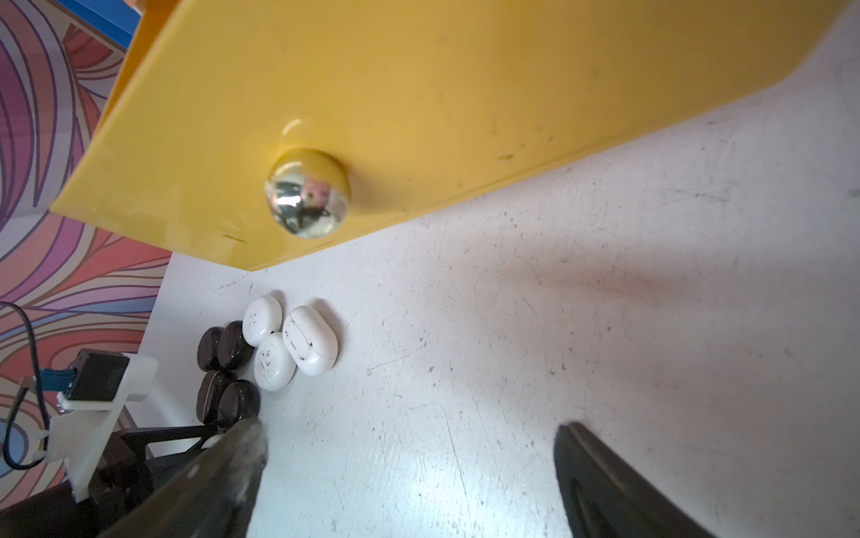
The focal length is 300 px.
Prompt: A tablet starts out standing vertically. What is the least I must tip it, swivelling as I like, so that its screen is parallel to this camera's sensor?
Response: 54 deg.

